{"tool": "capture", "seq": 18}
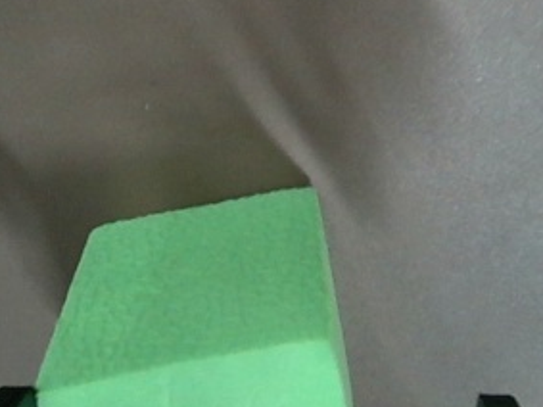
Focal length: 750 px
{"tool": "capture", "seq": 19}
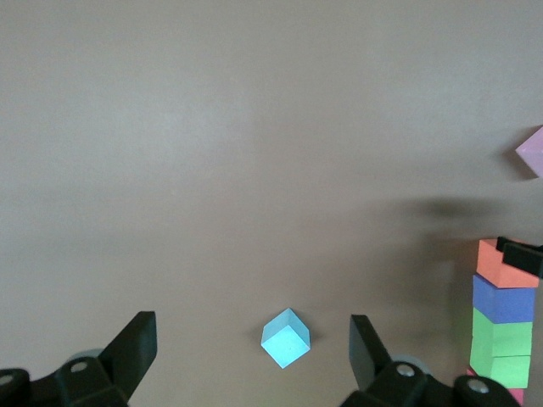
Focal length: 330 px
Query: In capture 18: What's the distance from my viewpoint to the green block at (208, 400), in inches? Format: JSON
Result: {"value_in": 5.8}
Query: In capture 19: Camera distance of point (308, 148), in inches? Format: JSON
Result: {"value_in": 21.4}
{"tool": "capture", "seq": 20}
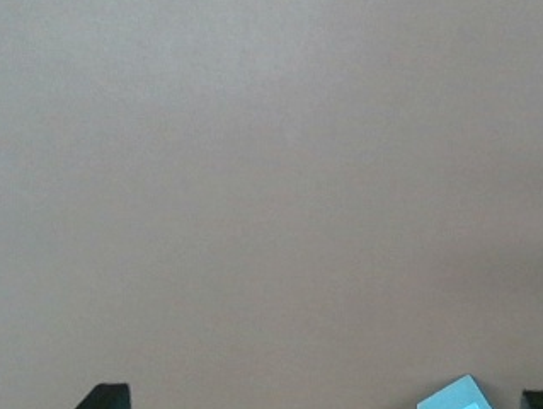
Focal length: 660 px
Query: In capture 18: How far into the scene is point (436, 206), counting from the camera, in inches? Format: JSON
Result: {"value_in": 7.7}
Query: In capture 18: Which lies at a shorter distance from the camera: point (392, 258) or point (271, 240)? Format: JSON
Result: {"value": "point (271, 240)"}
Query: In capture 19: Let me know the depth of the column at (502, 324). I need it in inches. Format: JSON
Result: {"value_in": 20.7}
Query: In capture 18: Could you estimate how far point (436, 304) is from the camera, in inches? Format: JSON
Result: {"value_in": 8.3}
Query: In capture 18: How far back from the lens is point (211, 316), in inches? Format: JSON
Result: {"value_in": 6.2}
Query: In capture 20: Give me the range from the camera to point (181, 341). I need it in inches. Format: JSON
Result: {"value_in": 27.1}
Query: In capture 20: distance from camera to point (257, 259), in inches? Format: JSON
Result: {"value_in": 25.9}
